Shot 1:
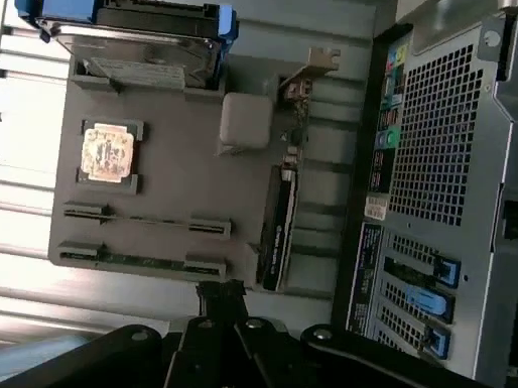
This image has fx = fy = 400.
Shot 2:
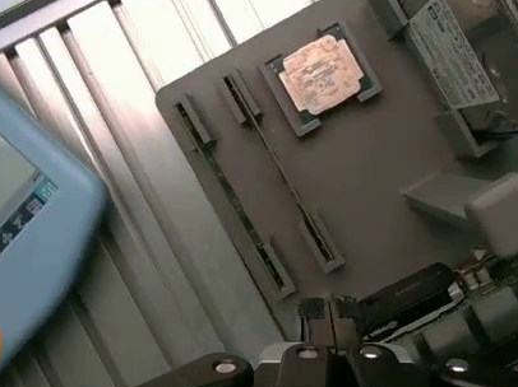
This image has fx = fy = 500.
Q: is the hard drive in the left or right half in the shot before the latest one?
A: left
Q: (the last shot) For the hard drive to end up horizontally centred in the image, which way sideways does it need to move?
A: left
